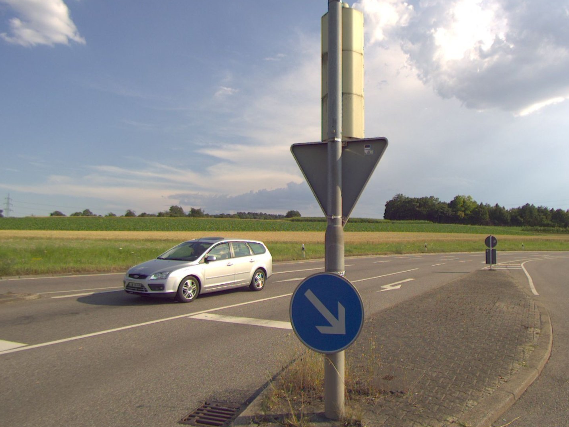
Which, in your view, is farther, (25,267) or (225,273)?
(25,267)

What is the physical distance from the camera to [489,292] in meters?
9.96

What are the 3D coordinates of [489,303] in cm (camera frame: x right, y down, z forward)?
(449, 188, 820)

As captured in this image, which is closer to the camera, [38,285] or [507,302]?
[507,302]

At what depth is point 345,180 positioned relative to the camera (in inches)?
127

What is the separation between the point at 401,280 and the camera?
542 inches

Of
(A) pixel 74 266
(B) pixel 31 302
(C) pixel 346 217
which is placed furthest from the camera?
(A) pixel 74 266

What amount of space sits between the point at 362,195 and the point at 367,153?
344 mm

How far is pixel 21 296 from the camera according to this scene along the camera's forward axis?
9.38 meters

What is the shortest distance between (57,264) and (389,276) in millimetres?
12762

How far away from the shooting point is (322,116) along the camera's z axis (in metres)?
3.43

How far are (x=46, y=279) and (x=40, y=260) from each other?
328 cm

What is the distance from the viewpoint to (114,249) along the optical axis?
67.5 ft

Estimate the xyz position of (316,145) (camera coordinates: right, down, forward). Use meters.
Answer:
(0.28, -0.56, 3.33)

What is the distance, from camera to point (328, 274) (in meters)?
3.00

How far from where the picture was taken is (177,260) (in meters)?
9.85

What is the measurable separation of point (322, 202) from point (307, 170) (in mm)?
295

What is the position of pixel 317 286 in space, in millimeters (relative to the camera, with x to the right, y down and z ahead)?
(1024, 2157, 11925)

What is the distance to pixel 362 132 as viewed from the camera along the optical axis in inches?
133

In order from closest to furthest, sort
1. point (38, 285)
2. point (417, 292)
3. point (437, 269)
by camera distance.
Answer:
point (417, 292)
point (38, 285)
point (437, 269)

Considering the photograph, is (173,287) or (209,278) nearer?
(173,287)

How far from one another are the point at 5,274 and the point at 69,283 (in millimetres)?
3948

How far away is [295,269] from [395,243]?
26.1 m
